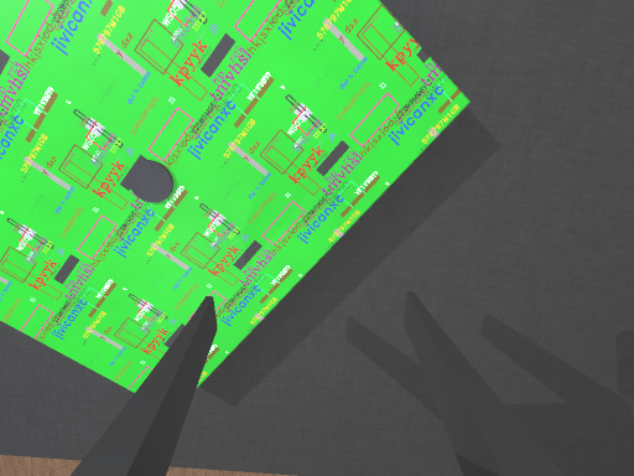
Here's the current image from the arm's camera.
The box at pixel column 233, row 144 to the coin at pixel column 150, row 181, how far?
43 millimeters

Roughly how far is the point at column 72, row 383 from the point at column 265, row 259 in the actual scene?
182 millimeters

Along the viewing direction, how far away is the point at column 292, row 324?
246 millimeters

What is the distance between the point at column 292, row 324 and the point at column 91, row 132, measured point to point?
158 millimeters

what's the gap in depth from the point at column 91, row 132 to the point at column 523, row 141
43 millimeters

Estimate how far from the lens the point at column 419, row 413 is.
282 millimeters

